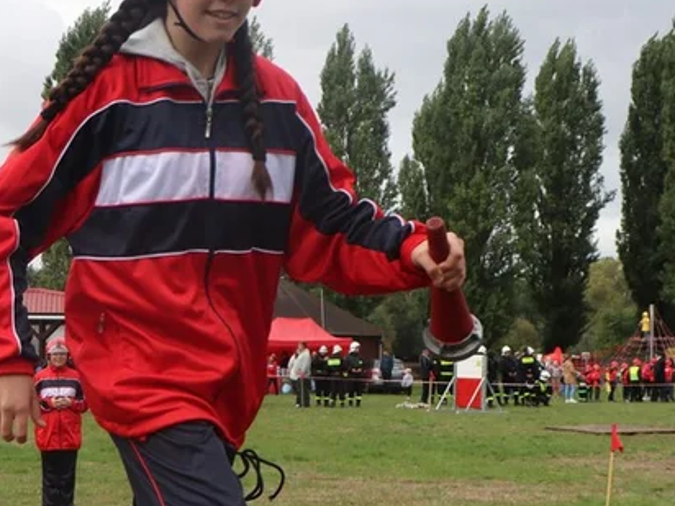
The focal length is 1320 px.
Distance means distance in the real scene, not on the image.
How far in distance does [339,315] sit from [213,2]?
60587mm

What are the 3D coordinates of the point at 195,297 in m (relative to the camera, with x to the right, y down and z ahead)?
(-0.36, 0.11, 3.31)

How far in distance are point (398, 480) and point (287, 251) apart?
14.3m

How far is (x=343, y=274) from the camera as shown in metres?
3.64

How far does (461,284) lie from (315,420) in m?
27.5

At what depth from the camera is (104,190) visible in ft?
11.1

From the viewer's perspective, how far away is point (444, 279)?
346 centimetres

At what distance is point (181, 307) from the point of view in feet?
10.8

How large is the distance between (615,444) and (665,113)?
47.7 meters

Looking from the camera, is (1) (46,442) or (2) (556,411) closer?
(1) (46,442)

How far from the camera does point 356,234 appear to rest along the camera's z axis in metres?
3.60

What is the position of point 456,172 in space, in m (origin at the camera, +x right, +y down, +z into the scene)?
(4.97, -3.36, 56.57)

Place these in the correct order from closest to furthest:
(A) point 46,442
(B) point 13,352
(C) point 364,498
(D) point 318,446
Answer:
(B) point 13,352
(A) point 46,442
(C) point 364,498
(D) point 318,446

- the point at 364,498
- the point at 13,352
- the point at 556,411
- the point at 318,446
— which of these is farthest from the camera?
the point at 556,411

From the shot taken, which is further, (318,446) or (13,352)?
(318,446)

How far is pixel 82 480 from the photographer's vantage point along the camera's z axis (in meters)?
16.9

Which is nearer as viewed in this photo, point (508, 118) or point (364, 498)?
point (364, 498)

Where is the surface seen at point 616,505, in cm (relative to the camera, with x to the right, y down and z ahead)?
(313, 284, 1489)

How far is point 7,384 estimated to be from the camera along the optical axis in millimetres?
3156

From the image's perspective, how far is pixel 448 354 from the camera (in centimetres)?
375

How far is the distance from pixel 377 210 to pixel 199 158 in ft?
1.74

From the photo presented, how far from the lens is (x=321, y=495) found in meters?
15.7

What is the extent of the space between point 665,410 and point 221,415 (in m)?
36.3
